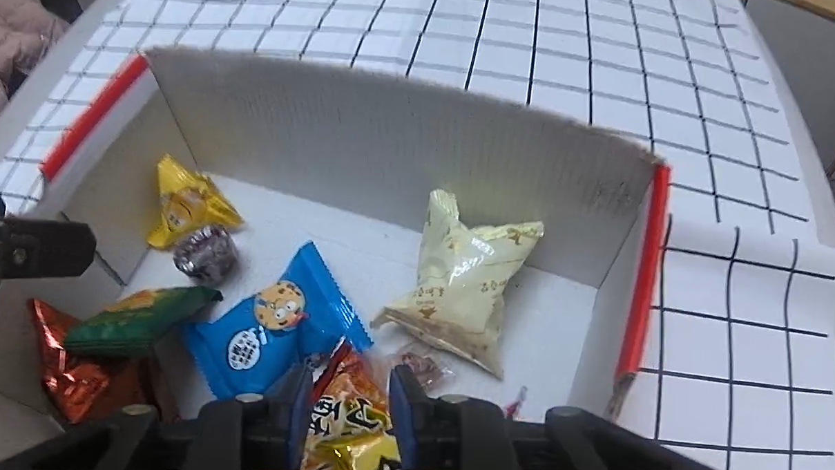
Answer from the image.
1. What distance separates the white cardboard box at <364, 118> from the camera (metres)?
The white cardboard box at <364, 118> sits about 0.247 metres away.
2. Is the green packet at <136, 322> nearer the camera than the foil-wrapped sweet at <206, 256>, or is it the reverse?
The green packet is the nearer one.
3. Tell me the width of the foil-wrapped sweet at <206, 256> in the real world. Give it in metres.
About 0.035 metres across.
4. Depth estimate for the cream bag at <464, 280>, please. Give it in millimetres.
229 millimetres from the camera.
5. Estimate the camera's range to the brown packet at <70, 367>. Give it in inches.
Maybe 8.7 inches.
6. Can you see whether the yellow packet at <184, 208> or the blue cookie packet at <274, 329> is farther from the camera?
Farther: the yellow packet
